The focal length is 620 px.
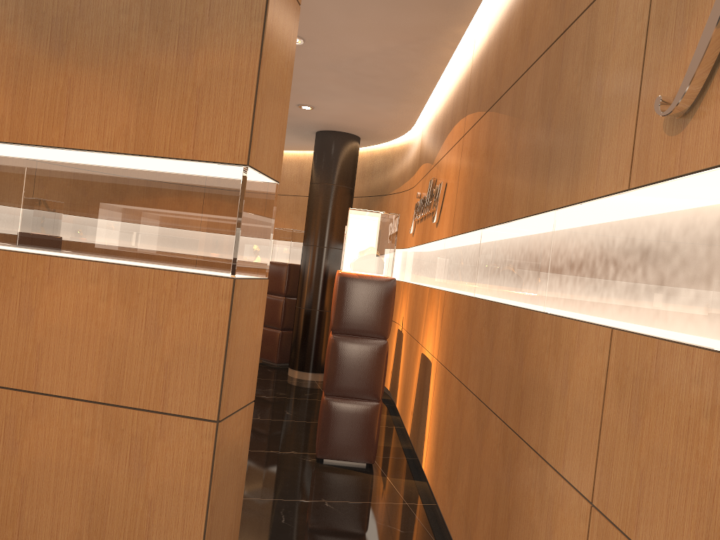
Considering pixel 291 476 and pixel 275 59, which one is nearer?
pixel 275 59

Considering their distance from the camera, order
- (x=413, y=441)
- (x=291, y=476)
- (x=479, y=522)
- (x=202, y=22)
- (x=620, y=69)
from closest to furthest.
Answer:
1. (x=620, y=69)
2. (x=202, y=22)
3. (x=479, y=522)
4. (x=291, y=476)
5. (x=413, y=441)

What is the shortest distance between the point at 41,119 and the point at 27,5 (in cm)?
44

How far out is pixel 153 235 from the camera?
7.45 ft

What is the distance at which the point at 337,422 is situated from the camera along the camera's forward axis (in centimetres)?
483

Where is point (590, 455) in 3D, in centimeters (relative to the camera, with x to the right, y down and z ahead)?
(69, 55, 185)

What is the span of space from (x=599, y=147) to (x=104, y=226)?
5.79 ft

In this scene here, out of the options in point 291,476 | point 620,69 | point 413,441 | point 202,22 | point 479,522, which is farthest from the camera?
point 413,441

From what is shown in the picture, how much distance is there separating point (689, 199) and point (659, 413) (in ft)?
1.70

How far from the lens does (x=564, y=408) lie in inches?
82.5

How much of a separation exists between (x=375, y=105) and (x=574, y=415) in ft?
17.3

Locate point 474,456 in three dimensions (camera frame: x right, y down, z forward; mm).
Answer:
(588, 955, 3190)

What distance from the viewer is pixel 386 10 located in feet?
14.0

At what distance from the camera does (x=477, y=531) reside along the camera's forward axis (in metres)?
2.99

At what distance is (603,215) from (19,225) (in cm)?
209

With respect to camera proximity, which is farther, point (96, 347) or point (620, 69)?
point (96, 347)

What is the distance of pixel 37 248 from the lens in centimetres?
234

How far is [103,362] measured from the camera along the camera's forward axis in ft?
7.50

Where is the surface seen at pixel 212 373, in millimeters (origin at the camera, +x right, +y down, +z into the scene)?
(-525, 367, 2223)

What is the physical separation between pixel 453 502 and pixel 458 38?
321cm

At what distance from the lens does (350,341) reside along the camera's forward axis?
484 cm

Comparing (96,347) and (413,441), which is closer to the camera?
(96,347)

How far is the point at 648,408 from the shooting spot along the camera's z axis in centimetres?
156
